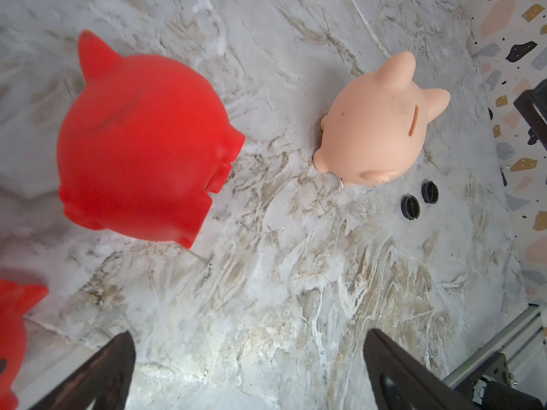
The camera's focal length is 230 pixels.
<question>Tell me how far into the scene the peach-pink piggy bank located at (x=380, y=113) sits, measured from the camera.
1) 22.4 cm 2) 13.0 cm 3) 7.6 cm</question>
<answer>1</answer>
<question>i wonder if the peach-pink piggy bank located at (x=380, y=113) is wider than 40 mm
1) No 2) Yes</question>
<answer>2</answer>
